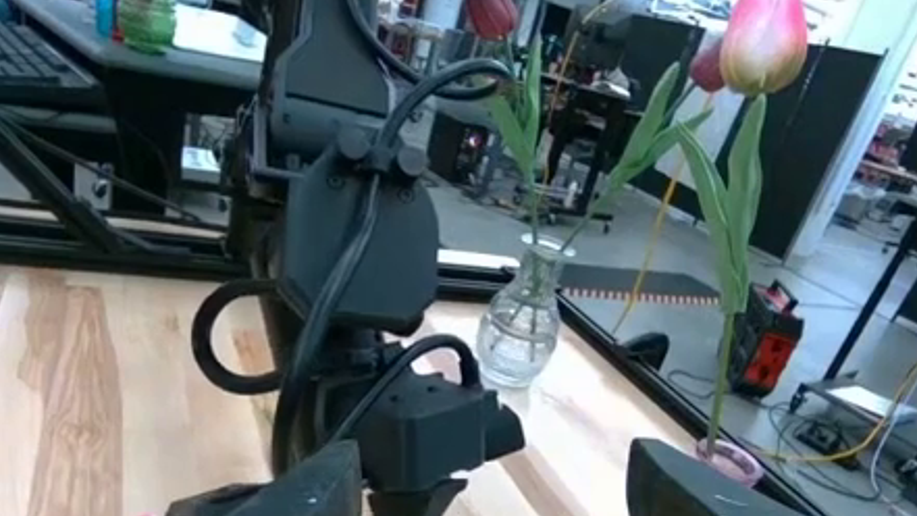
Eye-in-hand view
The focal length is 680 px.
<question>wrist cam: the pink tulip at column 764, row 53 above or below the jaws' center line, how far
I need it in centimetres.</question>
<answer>up by 7.7</answer>
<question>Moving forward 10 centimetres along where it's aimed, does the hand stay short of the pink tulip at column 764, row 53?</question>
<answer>yes</answer>
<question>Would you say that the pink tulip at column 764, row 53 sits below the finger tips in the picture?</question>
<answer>no</answer>
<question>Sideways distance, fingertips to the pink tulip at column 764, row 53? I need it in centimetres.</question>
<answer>right by 13.0</answer>
